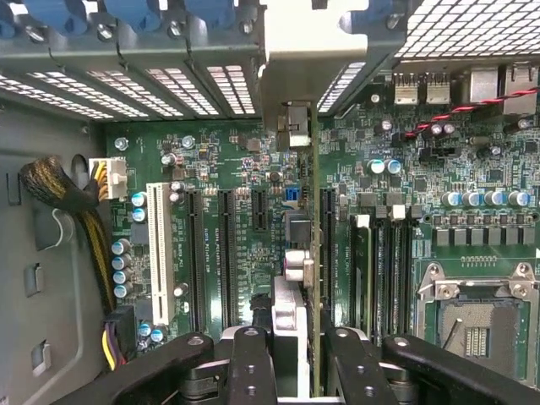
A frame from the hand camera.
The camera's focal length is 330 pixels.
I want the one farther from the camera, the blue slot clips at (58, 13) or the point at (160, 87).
the point at (160, 87)
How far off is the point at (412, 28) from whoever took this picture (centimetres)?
roughly 13 cm
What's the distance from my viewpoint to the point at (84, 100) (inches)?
roughly 6 in
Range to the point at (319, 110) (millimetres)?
roughly 186 mm
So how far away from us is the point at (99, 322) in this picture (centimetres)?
roughly 21 cm
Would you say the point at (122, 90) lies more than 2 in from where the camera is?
yes
